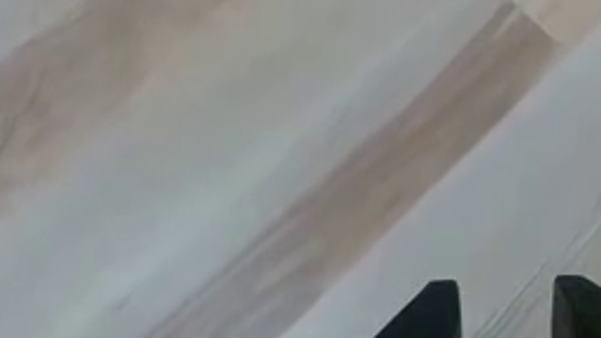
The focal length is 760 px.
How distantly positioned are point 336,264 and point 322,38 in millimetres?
83

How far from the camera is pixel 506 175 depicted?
0.256m

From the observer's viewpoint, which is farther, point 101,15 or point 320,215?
point 101,15

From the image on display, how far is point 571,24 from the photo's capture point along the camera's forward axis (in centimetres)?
27.6

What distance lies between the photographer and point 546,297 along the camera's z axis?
24.1 centimetres

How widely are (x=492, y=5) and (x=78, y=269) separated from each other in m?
0.171

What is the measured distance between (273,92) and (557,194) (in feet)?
0.346

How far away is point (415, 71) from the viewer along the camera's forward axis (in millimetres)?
270

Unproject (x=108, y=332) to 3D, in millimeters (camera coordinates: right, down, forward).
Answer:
(-57, 50, 242)

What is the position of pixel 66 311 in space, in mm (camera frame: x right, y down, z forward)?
(-69, 43, 245)

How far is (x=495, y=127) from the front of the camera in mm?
262

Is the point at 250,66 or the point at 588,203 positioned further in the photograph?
the point at 250,66

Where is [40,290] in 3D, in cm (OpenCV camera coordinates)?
(-7.8, 3.7, 24.7)

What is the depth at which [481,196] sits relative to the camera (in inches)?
9.98

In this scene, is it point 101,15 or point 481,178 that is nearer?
point 481,178

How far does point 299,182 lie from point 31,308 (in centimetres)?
9.0

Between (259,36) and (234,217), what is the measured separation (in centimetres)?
6.7

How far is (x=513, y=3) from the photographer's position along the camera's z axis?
0.917 ft

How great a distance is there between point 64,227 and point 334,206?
0.085 metres

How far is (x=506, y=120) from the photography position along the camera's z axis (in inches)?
10.37

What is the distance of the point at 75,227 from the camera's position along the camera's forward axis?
0.254 meters
